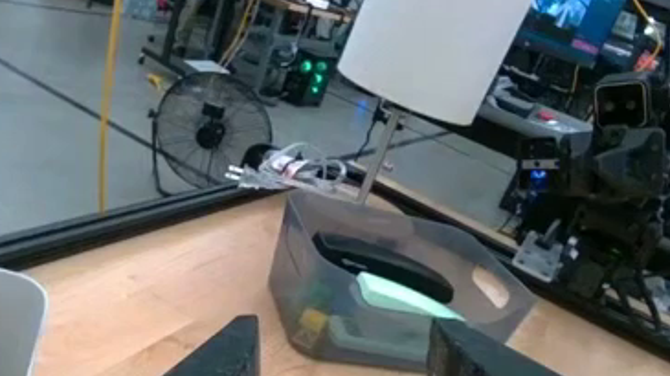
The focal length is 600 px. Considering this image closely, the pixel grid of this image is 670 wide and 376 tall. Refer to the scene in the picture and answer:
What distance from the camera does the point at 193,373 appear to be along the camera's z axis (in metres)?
0.078

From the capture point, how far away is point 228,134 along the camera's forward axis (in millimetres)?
2783

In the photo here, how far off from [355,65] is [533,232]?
1.311 ft

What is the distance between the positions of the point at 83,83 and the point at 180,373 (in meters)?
4.047

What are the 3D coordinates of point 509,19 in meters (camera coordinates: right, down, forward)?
(0.166, -0.161, 0.599)

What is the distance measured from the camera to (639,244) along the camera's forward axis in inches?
27.53

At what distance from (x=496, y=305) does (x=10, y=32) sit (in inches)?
183.06

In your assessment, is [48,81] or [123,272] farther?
[48,81]

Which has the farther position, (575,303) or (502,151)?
(502,151)

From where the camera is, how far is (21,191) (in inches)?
87.37

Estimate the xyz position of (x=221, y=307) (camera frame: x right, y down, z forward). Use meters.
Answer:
(-0.091, 0.095, 0.460)

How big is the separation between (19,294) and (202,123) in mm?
2618

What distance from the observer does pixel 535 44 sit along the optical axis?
4.656ft

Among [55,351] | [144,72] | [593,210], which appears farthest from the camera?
[144,72]

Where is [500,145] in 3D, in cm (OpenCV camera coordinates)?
(29.3, -7.4, 110.4)

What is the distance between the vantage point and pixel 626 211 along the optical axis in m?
0.696

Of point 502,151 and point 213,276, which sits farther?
point 502,151

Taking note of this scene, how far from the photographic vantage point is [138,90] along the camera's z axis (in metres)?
4.017

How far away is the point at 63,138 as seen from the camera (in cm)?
284.3

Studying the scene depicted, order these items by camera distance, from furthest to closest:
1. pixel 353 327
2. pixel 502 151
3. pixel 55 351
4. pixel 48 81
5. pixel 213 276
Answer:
pixel 48 81
pixel 502 151
pixel 213 276
pixel 353 327
pixel 55 351

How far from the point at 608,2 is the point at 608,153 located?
42.96 inches

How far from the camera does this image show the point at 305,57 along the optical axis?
460.1 cm

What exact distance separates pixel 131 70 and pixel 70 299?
4296 mm
